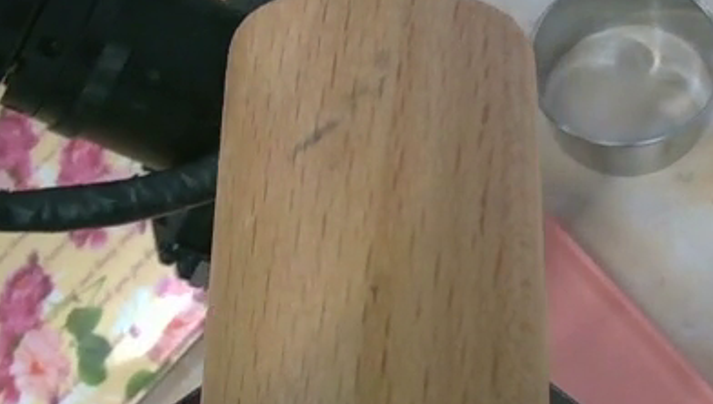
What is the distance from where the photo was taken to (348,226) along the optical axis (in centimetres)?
7.2

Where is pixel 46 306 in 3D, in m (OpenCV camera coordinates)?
(-0.142, 0.048, 0.370)

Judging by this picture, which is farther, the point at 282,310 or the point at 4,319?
the point at 4,319

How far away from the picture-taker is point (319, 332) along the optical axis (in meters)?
0.071

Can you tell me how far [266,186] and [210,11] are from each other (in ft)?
0.536

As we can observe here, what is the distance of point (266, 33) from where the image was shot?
8.4cm

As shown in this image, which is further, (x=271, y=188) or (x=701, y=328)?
(x=701, y=328)

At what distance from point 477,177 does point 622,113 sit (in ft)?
0.825

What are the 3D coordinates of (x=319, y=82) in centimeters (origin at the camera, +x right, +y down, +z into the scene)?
(-0.4, -1.2, 7.7)

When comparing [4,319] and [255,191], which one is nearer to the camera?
[255,191]

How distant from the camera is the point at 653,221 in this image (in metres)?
0.291

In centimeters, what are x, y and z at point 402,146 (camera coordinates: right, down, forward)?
(0.4, -0.5, 7.4)

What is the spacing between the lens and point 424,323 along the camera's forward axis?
0.070 metres

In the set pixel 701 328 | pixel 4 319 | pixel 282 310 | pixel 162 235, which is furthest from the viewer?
pixel 4 319

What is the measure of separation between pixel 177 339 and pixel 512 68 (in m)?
0.285

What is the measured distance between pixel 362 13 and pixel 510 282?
0.030 metres

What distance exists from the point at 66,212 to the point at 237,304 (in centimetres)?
8.5

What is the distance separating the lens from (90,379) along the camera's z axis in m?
0.352

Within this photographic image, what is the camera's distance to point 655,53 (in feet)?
1.016

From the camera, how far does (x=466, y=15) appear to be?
8.1 centimetres

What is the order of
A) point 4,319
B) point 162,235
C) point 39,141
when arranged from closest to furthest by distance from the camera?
point 162,235 → point 4,319 → point 39,141

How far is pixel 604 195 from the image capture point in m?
0.300

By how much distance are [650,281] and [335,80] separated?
0.786 ft
